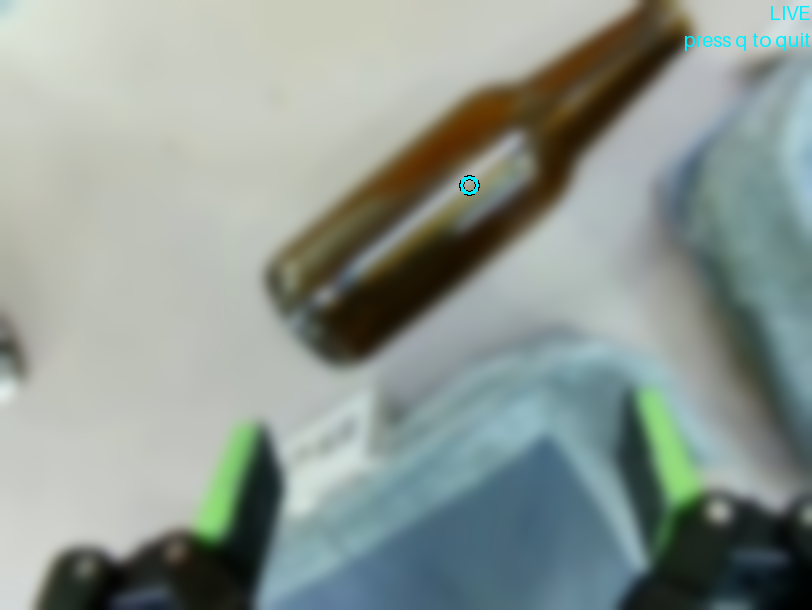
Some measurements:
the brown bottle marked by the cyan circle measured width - 5.1 cm.
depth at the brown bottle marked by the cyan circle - 20.9 cm.
